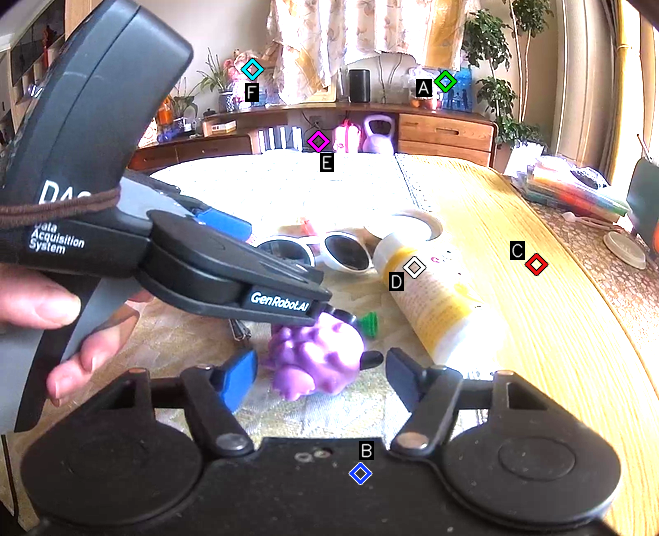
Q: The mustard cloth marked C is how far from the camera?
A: 25.6 cm
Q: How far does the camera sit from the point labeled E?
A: 179.6 cm
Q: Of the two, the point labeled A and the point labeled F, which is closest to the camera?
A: The point labeled A
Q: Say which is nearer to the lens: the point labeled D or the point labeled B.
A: The point labeled B
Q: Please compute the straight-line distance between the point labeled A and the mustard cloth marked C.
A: 164.0 cm
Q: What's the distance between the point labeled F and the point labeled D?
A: 201.2 cm
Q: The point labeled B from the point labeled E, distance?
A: 197.4 cm
